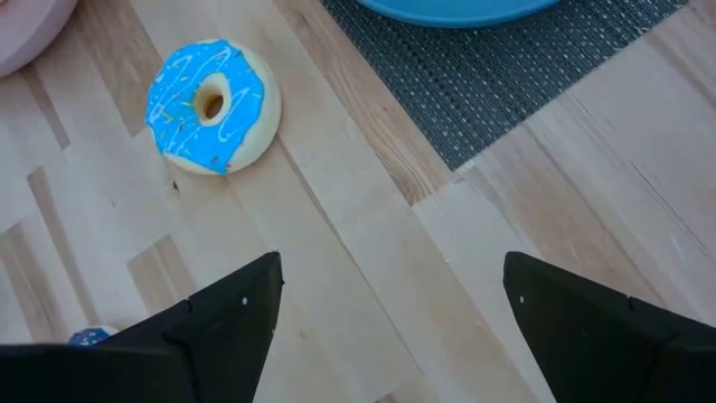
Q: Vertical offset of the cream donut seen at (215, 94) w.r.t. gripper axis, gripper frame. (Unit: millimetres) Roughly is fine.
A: 40 mm up
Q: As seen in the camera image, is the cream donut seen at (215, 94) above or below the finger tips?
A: above
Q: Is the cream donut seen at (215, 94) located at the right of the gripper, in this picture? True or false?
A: false
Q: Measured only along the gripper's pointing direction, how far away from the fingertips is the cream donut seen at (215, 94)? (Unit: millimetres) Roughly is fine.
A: around 136 mm
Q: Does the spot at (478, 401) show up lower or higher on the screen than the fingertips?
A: lower
